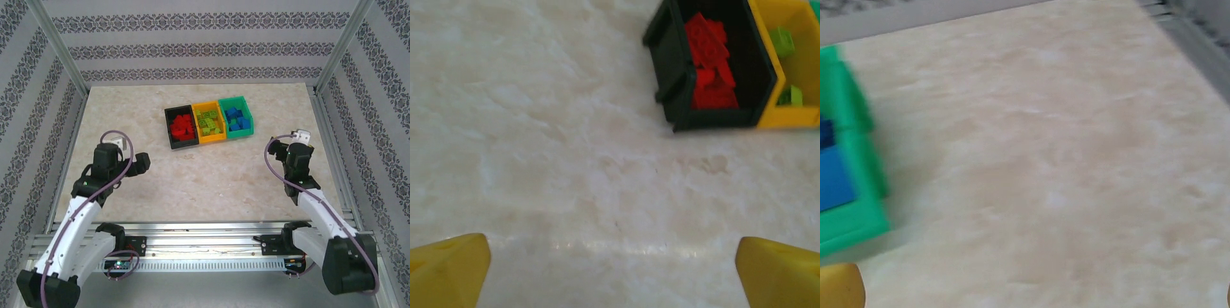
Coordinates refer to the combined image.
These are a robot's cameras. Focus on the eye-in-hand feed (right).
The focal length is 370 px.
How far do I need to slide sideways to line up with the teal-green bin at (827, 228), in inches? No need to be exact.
left: 6 inches
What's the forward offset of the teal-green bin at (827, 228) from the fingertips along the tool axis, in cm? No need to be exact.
13 centimeters
